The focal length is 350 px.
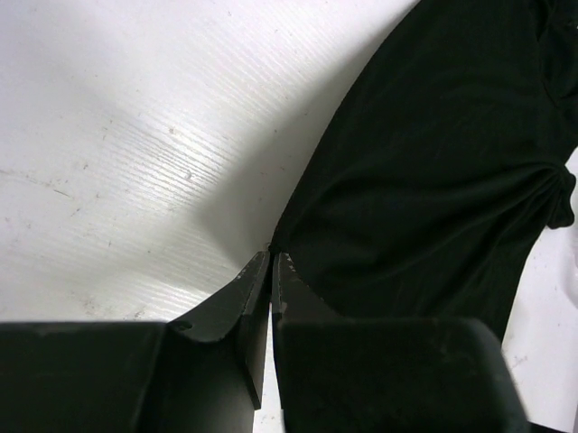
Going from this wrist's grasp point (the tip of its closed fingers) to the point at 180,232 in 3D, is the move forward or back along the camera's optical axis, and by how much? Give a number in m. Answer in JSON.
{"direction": "forward", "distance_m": 0.042}

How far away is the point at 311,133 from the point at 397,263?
0.131 m

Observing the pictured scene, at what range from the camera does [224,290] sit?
0.100 m

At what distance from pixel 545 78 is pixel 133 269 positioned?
0.523m

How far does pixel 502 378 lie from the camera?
0.031 meters

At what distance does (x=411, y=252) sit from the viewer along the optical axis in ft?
0.978

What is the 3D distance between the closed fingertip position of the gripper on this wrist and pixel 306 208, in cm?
9.3

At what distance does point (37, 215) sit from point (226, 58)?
12.7cm

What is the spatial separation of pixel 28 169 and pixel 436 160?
11.90 inches

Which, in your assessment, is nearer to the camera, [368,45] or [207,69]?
[207,69]

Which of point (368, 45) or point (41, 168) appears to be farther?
point (368, 45)

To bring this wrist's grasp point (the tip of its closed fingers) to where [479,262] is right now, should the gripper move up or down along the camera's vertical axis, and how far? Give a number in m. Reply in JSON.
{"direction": "down", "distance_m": 0.025}

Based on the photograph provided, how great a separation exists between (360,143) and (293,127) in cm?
6.4

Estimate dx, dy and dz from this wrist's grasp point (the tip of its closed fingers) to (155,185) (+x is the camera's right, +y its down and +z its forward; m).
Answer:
(-0.061, -0.035, 0.032)

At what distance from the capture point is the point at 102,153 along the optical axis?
0.167 metres

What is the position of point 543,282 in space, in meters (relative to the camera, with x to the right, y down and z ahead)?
(0.374, 0.088, 0.500)

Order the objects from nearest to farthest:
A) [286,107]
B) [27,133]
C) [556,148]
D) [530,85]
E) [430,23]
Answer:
[27,133] → [286,107] → [430,23] → [530,85] → [556,148]

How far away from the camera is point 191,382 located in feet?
0.148

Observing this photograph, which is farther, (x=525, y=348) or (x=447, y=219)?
(x=525, y=348)

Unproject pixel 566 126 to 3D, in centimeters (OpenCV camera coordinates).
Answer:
(38.4, -12.8, 47.0)

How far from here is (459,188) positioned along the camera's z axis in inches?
13.12

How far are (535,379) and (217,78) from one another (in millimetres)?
594

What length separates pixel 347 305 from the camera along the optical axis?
26.4cm

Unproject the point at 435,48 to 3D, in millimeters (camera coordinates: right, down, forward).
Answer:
(137, -155, 311)

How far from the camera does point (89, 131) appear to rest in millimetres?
163

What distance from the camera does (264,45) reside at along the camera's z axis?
214 millimetres

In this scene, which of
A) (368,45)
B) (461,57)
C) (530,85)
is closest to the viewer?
(368,45)
